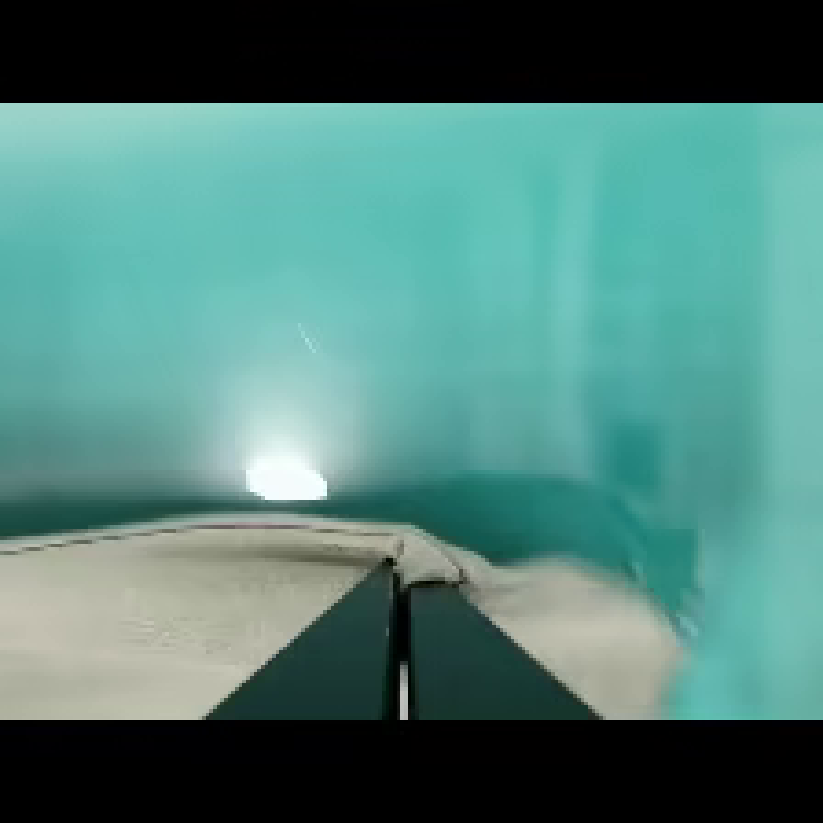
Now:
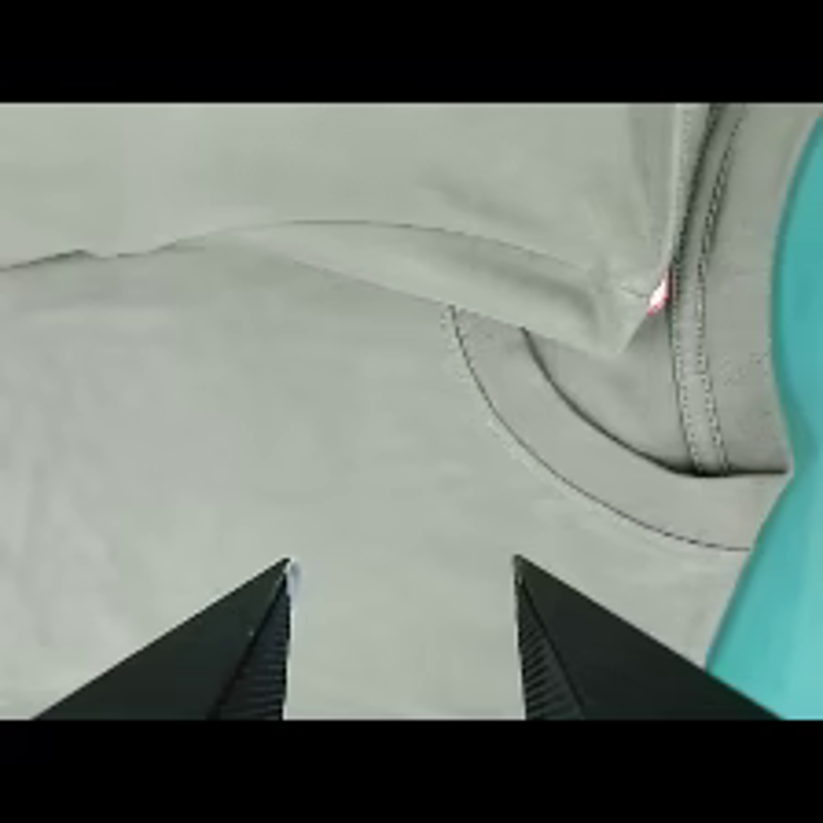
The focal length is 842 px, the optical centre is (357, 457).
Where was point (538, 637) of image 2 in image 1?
on the gripper
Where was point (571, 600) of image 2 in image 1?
on the gripper
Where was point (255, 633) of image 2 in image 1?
on the gripper
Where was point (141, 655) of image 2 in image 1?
on the gripper
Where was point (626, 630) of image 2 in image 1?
on the gripper
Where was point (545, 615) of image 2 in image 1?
on the gripper
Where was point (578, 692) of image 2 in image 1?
on the gripper
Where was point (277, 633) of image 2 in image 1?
on the gripper
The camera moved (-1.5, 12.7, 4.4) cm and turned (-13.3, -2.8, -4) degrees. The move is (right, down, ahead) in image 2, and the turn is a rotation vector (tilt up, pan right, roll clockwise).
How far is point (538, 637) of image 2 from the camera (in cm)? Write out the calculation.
Same point in image 1: it moves with the camera, so can't triangulate
Estimated depth ≈ 15.6 cm
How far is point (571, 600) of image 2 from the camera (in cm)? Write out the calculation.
Same point in image 1: it moves with the camera, so can't triangulate
Estimated depth ≈ 14.8 cm
